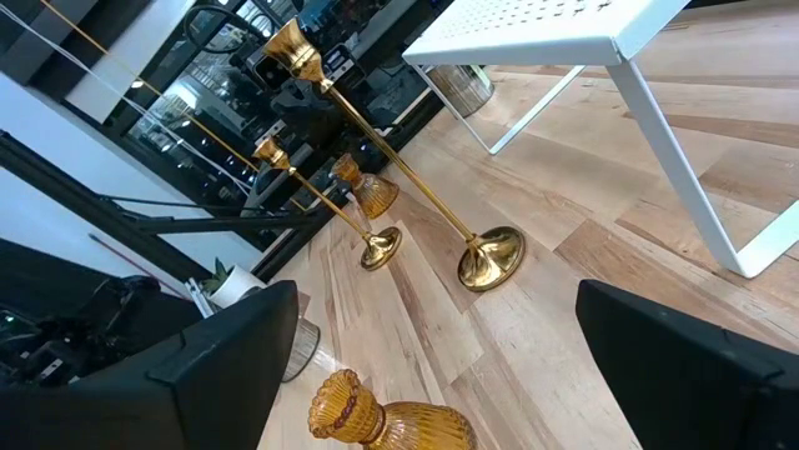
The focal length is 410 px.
[request] whats the distance gripper tips -> the gold holder at x=492, y=256
[cm]
[reply] around 24.8 cm
